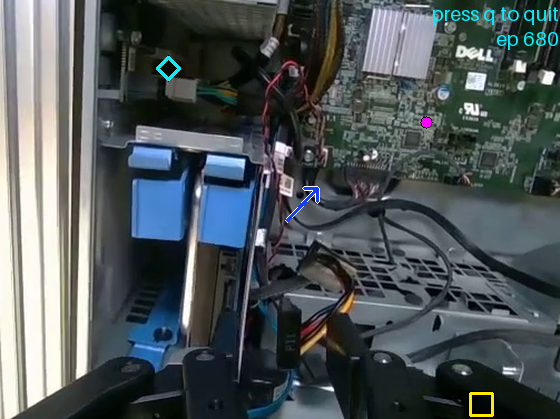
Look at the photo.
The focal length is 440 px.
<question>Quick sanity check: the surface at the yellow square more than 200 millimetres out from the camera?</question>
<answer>no</answer>
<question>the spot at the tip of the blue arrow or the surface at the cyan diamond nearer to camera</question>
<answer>the surface at the cyan diamond</answer>
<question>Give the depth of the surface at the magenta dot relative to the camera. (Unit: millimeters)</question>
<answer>roughly 320 millimetres</answer>
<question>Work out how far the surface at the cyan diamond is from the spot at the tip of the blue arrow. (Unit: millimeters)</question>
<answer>roughly 151 millimetres</answer>
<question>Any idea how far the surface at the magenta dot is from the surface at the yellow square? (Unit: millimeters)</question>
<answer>roughly 249 millimetres</answer>
